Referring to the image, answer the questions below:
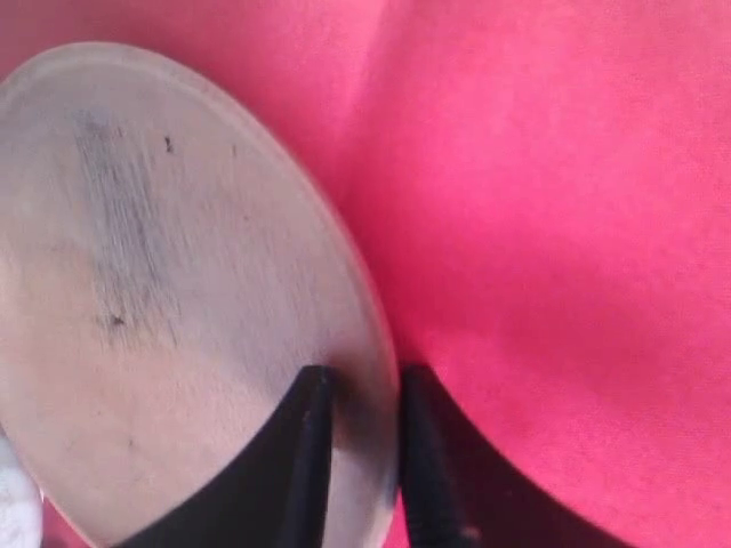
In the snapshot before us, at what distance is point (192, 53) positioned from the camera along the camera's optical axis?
120mm

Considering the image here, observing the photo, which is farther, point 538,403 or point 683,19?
point 538,403

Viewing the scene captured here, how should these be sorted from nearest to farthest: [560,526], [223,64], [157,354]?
[560,526], [223,64], [157,354]

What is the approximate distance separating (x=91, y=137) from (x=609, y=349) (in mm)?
118

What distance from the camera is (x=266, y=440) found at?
0.275 feet

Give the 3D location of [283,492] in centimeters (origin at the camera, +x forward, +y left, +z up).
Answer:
(7.1, 1.0, -3.0)

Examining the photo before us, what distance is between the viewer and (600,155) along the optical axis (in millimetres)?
91

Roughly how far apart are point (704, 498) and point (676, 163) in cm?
5.8

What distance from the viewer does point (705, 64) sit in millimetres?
81

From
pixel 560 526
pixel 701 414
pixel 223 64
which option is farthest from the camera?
pixel 223 64

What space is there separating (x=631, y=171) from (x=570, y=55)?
21mm

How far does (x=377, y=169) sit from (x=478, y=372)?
4.4cm

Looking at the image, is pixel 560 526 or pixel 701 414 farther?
pixel 701 414

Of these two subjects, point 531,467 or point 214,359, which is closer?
point 531,467

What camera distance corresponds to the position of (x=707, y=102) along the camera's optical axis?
0.082 m

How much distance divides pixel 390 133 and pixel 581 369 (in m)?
0.055

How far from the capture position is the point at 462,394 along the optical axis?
0.372 feet

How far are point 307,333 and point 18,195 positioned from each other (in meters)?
0.091

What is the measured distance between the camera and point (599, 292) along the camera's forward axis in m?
0.096

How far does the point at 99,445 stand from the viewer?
16.0 centimetres

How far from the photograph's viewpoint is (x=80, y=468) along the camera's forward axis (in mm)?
167

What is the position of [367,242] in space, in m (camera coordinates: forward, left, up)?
(0.114, -0.001, 0.002)

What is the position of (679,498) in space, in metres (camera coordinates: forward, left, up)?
(0.100, -0.055, -0.043)
